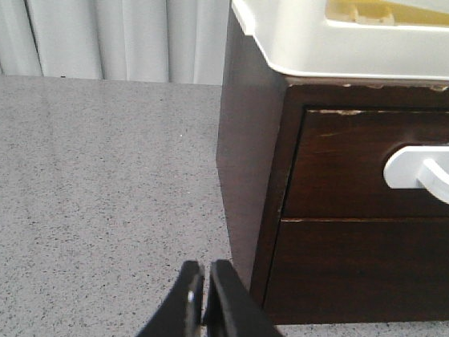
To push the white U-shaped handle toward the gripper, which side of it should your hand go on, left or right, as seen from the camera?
right
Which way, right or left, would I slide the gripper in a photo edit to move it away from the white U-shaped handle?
left
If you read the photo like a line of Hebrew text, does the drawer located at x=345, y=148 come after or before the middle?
before
